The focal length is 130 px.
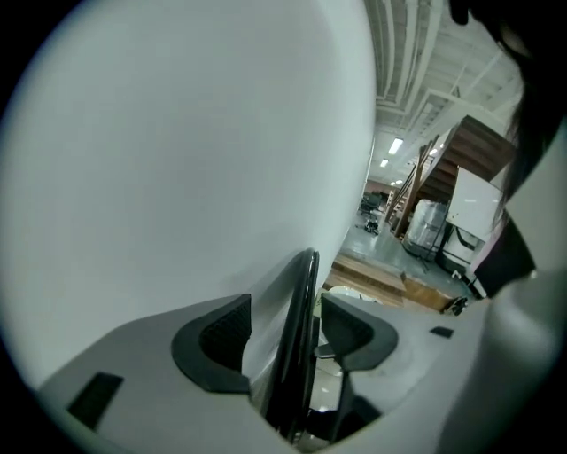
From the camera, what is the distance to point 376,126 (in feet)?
7.356

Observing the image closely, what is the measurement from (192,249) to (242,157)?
8.6 centimetres

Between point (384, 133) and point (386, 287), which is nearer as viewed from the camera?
point (386, 287)

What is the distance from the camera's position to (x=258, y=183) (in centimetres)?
13.1

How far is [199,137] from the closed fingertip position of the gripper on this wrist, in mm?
137

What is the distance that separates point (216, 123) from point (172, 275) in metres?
0.115

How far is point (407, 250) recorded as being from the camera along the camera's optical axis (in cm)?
215.9

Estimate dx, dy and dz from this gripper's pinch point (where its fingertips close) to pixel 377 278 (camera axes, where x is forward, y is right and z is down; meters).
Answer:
(1.336, 1.150, 0.580)

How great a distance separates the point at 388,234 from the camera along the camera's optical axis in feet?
9.777

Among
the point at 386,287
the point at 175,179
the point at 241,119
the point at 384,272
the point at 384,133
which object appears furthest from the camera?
the point at 384,133

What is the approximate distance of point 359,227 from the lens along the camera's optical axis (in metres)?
3.030

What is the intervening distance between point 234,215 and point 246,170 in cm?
4.2

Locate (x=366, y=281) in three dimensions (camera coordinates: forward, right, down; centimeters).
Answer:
(149.3, 101.7, 67.0)

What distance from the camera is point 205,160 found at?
7.9 cm

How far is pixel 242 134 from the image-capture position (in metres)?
0.094

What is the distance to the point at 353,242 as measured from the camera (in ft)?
7.213

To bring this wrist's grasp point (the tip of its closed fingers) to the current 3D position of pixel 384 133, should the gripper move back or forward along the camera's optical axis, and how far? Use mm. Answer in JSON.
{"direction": "forward", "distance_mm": 2316}

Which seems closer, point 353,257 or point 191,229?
point 191,229

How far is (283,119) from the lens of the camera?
12.5 centimetres

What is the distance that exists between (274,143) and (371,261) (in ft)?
6.964

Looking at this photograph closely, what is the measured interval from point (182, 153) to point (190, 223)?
0.048 metres

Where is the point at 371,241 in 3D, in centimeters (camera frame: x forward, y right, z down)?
(240.4, 170.1, 25.4)

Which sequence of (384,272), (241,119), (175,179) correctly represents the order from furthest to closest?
(384,272)
(241,119)
(175,179)

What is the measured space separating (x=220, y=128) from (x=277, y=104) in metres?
0.076

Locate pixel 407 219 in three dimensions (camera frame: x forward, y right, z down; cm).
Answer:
(265.8, 303.1, -23.6)

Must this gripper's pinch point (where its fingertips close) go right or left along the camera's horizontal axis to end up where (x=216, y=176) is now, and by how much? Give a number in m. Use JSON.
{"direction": "left", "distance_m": 0.060}
